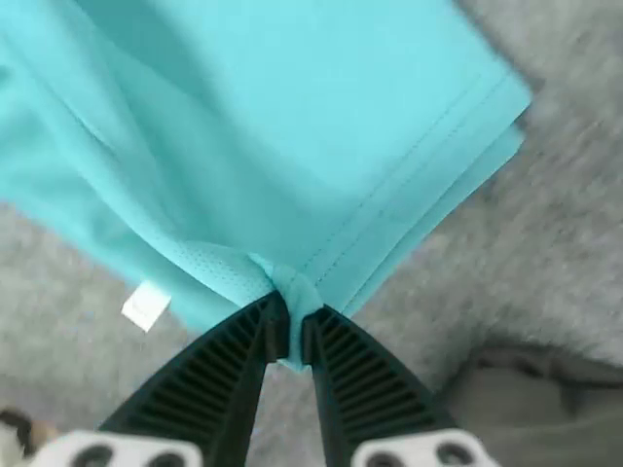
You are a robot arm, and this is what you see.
> Has the small white tag at (147, 307) got more than 500 mm of space between it and the camera?
Nope
> Which of the spot at pixel (58, 449) and the spot at pixel (445, 17) is at the front, depth-wise? Answer in a sentence.
The spot at pixel (58, 449) is in front.
> which one closer to camera, the spot at pixel (88, 50) or the spot at pixel (94, 376)? Answer in a sentence.
The spot at pixel (88, 50) is closer to the camera.
> Taking depth into account, what's the distance between the spot at pixel (58, 449) and the small white tag at (147, 307), in millimetres? Tell me briefly.
Approximately 140 mm.
> What's the depth of the spot at pixel (460, 42) in this frame, in millimetres? Tell me briefly.
About 157 mm from the camera.
